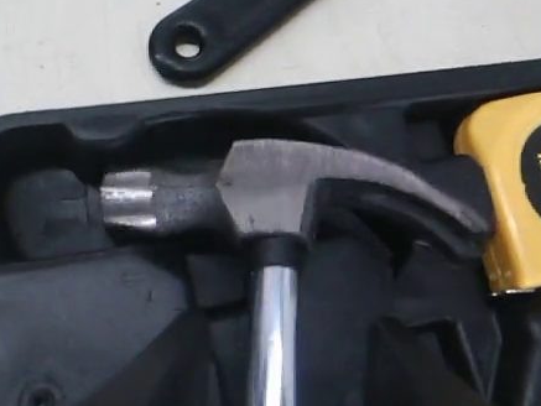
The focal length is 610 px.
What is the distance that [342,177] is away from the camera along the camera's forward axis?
0.152 m

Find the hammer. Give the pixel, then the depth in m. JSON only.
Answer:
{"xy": [274, 188], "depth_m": 0.148}

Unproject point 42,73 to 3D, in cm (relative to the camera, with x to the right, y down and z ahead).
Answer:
(-7.2, -4.1, 19.5)

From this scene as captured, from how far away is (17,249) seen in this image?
0.518 ft

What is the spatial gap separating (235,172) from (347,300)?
4.8 cm

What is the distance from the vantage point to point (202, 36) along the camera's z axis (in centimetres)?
20.2

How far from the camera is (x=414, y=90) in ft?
0.603

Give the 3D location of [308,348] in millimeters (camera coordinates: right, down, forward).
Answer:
(10, 38, 160)

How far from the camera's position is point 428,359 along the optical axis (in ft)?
0.321

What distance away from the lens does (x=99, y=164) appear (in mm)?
167

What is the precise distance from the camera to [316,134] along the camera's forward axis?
0.583ft

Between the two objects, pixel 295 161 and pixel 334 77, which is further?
pixel 334 77

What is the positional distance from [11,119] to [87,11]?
0.198 ft

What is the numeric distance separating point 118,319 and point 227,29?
10.5 centimetres

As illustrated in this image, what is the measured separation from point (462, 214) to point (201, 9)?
108 millimetres

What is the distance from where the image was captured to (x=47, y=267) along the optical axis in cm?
14.9

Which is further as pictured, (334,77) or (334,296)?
(334,77)

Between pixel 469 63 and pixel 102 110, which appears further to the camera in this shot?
pixel 469 63
